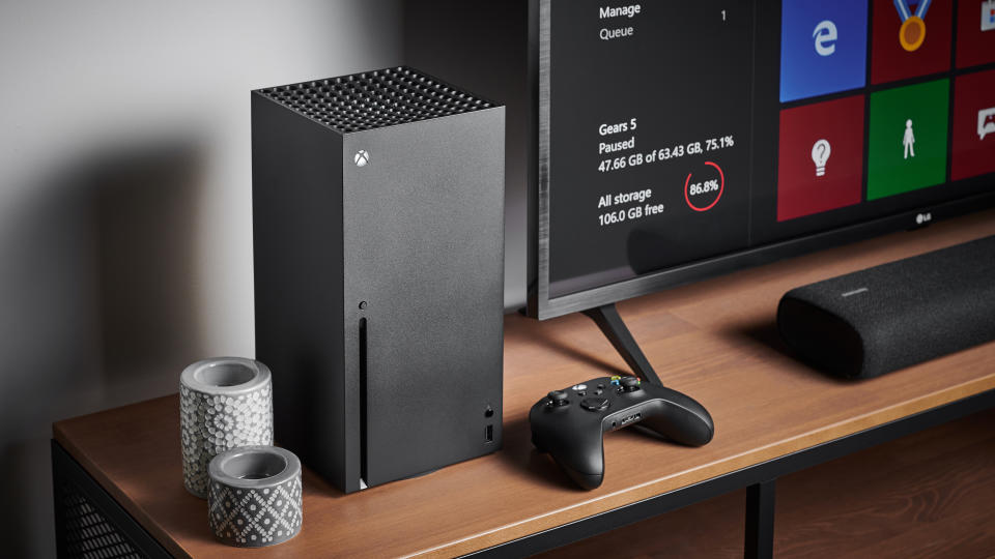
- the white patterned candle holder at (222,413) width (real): 0.08 metres
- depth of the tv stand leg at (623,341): 1.66 metres
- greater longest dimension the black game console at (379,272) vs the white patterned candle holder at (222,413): the black game console
